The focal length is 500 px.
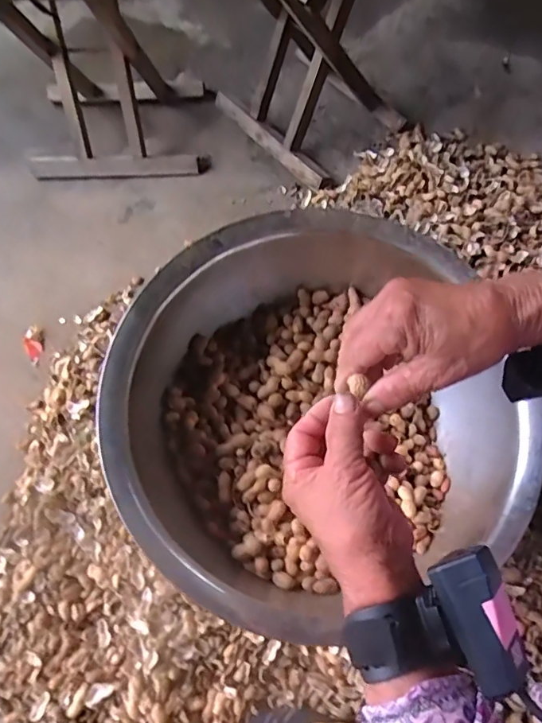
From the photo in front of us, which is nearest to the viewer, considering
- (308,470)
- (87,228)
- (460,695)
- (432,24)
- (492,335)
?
(460,695)

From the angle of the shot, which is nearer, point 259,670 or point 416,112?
point 259,670

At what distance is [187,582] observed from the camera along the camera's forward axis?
0.447m

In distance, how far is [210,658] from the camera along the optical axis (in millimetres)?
611

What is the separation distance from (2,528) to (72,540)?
0.120m

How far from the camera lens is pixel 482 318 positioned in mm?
281

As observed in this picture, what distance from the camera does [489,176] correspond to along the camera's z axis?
82.8cm

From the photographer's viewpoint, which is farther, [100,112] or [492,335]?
[100,112]

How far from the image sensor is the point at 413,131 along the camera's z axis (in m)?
0.935

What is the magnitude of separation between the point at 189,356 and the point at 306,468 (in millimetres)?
346

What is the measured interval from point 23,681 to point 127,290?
59.4cm

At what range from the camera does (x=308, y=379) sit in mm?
645

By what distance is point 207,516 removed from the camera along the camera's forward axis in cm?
55.8

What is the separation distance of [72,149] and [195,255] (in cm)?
59.2

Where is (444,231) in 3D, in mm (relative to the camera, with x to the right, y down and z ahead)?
(265, -192, 744)

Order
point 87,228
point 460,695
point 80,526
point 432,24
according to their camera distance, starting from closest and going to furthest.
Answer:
point 460,695
point 80,526
point 87,228
point 432,24

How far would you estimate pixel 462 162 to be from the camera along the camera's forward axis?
0.854 m

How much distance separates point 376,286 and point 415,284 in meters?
0.350

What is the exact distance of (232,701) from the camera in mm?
600

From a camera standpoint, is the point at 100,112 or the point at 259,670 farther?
the point at 100,112

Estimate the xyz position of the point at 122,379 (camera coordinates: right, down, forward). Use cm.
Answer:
(-15.2, 2.2, 53.7)

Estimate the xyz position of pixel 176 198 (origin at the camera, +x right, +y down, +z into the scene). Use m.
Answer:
(-0.169, -0.297, 0.967)

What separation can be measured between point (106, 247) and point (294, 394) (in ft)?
1.672
